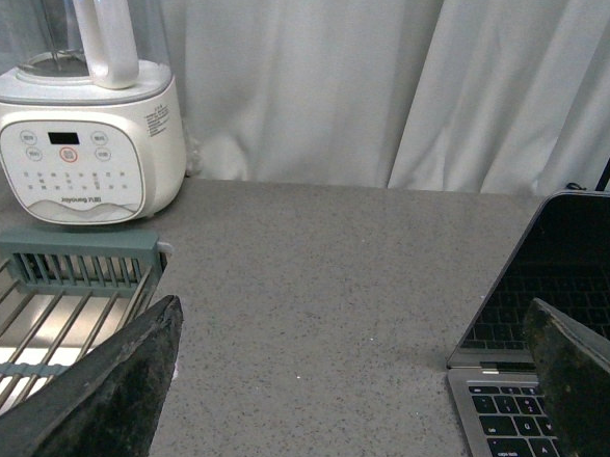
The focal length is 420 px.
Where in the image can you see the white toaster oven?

This image doesn't seem to have a white toaster oven in it.

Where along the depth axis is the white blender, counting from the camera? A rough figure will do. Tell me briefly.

It's 0.46 meters away.

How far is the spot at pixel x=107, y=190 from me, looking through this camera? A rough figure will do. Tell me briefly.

0.50 meters.

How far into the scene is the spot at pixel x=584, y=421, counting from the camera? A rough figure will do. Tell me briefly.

0.08 meters, roughly.

